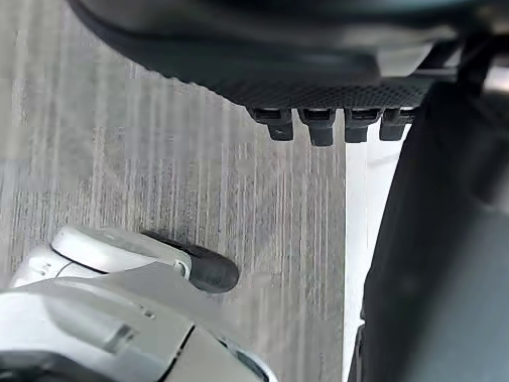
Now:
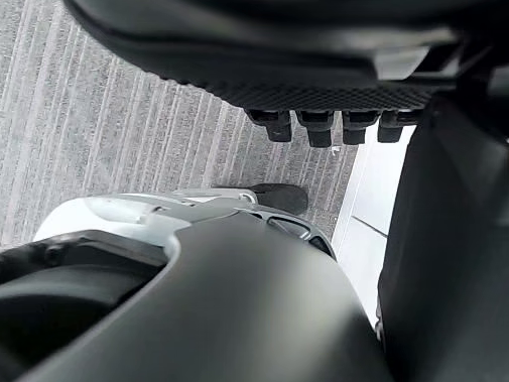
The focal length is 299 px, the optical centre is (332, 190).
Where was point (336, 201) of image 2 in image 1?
[339, 165]
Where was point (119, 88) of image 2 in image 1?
[115, 90]
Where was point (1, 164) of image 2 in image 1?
out of view
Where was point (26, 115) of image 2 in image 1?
[5, 133]
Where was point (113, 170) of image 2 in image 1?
[125, 175]
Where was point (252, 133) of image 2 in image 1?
hidden
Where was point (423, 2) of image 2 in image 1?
on the gripper
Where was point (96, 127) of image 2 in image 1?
[95, 134]
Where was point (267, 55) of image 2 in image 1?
on the gripper
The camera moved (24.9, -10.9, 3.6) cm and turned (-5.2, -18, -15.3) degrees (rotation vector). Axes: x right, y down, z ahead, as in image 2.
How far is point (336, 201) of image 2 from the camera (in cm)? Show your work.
Match in image 1: (339, 165)
Lens distortion: small
With the camera's turn undone = (339, 165) rotated by (5.2, 18, 15.3) degrees = (447, 151)
Parallax in x = 447 − 336 = 111 px
Pixels from centre = 447 − 332 = 115 px
Depth = (focal length × move right − pixels from centre × move ahead) ÷ parallax = (299 × 24.9 − 115 × 3.6) ÷ 111 = (7445.1 − 414) ÷ 111 = 7031.1 ÷ 111 = 63.3 cm
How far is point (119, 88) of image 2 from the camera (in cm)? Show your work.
Match in image 1: (115, 90)
Lens distortion: small
With the camera's turn undone = (115, 90) rotated by (5.2, 18, 15.3) degrees = (261, 38)
Parallax in x = 261 − 119 = 142 px
Pixels from centre = 261 − 332 = -71 px
Depth = (focal length × move right − pixels from centre × move ahead) ÷ parallax = (299 × 24.9 − (-71) × 3.6) ÷ 142 = (7445.1 − (-255.6)) ÷ 142 = 7700.7 ÷ 142 = 54.2 cm
